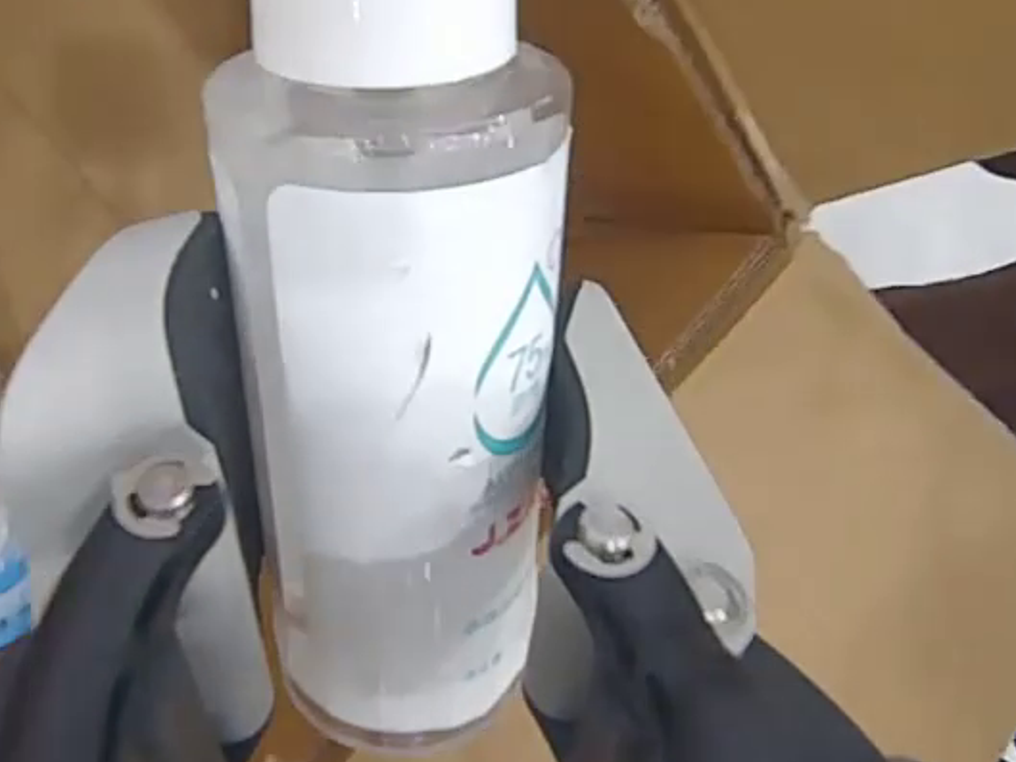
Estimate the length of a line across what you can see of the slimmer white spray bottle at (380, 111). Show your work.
True size ~ 4.1 cm
Edges: (210, 133), (568, 88)
Apparent size = sqrt((568 - 210)**2 + (133 - 88)**2) = 361 px
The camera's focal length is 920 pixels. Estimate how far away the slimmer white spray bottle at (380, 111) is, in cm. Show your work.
Distance = focal length * true size / apparent size = 920 * 4.1 / 361 = 10.4 cm
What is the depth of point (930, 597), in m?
0.225
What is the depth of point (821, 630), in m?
0.218
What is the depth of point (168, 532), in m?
0.089
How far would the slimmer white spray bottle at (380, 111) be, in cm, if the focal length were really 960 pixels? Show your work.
Distance = focal length * true size / apparent size = 960 * 4.1 / 361 = 10.9 cm
